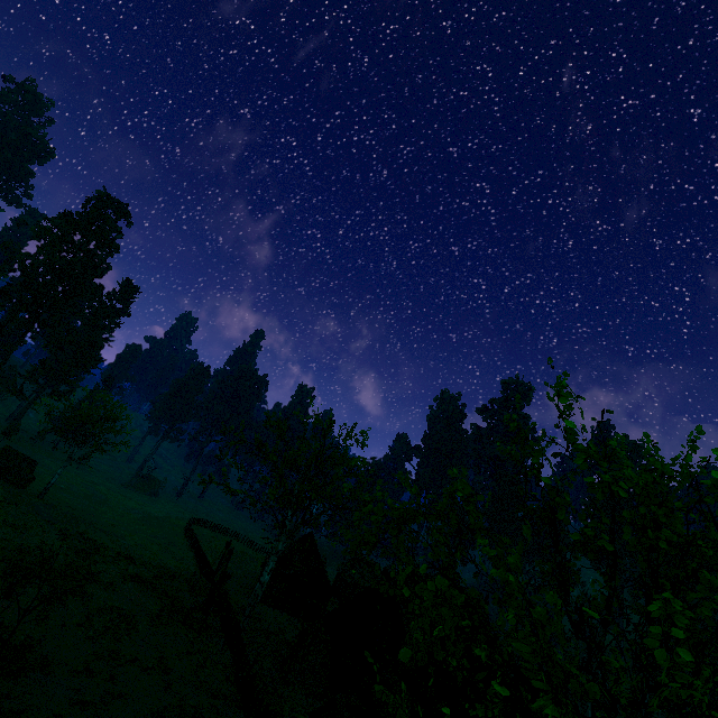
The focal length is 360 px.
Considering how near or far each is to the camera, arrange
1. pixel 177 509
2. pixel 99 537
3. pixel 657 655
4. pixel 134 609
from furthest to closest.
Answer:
pixel 177 509
pixel 99 537
pixel 134 609
pixel 657 655

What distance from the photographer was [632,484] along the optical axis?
19.6 ft

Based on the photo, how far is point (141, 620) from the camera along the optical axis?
21.5 metres

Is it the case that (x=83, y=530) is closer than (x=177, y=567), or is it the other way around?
(x=83, y=530)

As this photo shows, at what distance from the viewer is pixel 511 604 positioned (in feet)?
13.9

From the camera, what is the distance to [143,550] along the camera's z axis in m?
33.4

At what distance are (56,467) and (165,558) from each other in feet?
119

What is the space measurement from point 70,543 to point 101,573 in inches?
194

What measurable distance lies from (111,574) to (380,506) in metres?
28.5

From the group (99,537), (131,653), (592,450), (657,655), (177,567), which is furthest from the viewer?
(177,567)

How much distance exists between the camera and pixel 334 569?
77.8m

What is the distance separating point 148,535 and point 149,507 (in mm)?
21939

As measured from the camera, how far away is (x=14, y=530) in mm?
24219

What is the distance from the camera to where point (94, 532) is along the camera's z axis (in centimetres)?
3203

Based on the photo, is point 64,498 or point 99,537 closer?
point 99,537

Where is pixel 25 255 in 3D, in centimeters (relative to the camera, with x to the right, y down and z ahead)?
(-5369, -1669, 5775)

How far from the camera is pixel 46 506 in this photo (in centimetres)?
3084

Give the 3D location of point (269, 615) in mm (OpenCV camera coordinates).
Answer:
(-9169, 26353, 36906)

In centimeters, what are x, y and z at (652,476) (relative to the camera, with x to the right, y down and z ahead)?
(446, 178, 546)

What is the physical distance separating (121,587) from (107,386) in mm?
59774

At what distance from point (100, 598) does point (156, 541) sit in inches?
763

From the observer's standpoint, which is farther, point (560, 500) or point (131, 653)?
point (131, 653)

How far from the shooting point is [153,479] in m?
74.1
